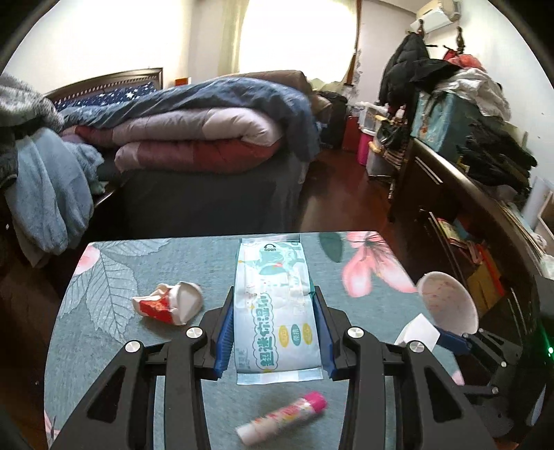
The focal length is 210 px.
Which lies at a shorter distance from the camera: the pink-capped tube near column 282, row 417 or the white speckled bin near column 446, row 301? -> The pink-capped tube
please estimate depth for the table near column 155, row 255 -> ~29.7 centimeters
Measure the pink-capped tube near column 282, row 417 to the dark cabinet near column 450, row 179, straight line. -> ~100.4 centimeters
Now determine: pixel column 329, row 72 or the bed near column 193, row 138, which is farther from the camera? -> Pixel column 329, row 72
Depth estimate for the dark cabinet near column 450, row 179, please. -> ~65.6 centimeters
